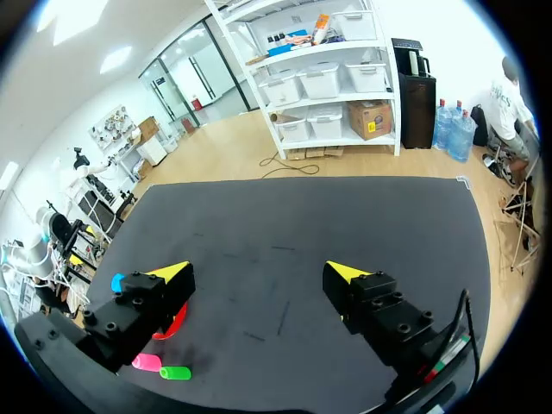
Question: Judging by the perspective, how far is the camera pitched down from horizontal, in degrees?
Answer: 45

